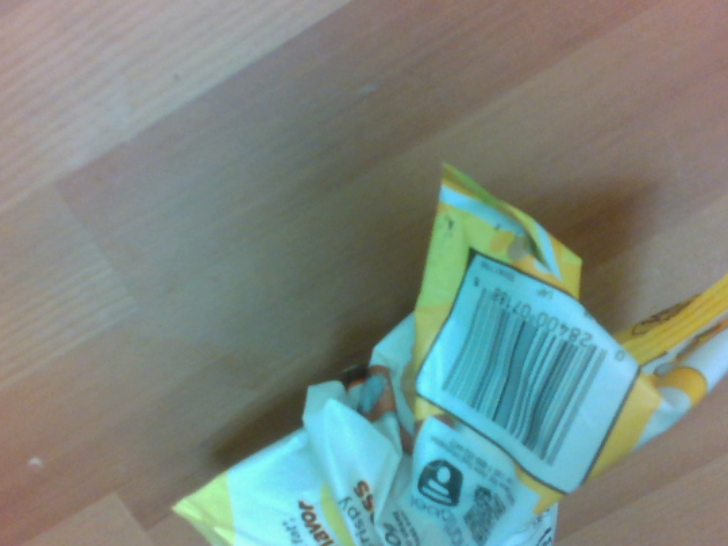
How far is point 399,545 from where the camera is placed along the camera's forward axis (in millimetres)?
175

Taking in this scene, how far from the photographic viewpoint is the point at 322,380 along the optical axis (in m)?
0.23

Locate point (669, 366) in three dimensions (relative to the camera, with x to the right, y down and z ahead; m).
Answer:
(0.059, 0.018, 0.162)

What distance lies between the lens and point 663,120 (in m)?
0.22

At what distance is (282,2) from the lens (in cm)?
21.0

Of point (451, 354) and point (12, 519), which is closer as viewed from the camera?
point (451, 354)

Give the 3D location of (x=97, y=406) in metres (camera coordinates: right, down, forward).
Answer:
(-0.074, 0.037, 0.227)

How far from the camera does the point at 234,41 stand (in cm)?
21.0

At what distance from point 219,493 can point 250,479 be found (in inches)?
0.40

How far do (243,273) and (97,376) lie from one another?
5.0 cm

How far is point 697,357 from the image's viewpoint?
161mm

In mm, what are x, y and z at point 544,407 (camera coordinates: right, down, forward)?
(34, 25, 155)

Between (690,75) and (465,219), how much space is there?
94mm

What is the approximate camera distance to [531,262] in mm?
156

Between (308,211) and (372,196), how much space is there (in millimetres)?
18

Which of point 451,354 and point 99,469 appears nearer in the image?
point 451,354

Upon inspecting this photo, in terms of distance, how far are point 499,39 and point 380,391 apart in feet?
0.31

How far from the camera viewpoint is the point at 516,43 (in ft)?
0.70

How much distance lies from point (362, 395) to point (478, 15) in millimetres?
101

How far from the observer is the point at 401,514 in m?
0.18
